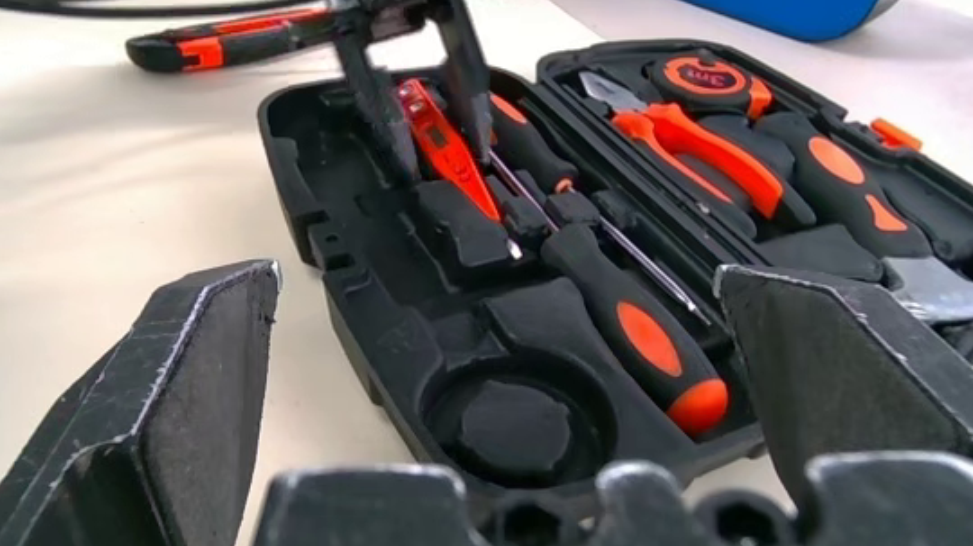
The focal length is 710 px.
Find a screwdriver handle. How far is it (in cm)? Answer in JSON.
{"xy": [654, 348], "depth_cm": 23.1}
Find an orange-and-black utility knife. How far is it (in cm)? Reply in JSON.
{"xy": [251, 40], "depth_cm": 42.2}
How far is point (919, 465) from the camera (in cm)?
5.0
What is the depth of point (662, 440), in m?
0.203
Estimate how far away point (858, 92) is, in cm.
46.9
